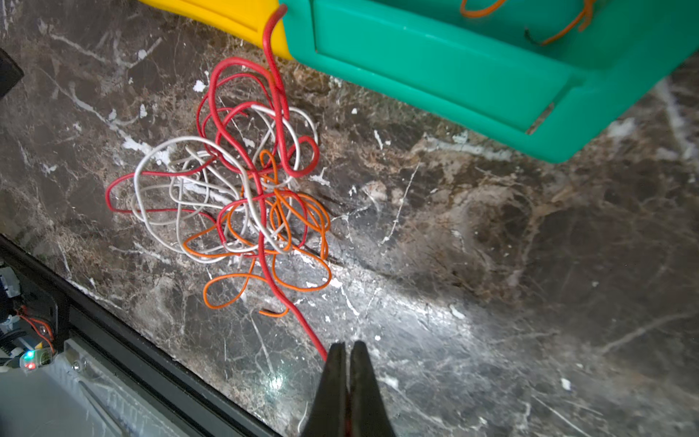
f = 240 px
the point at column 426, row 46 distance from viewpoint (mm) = 85
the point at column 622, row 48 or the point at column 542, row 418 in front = point at column 622, row 48
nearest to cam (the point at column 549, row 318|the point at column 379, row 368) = point at column 549, row 318
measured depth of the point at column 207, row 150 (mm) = 175
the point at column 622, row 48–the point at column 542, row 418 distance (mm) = 154
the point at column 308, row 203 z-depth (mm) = 155
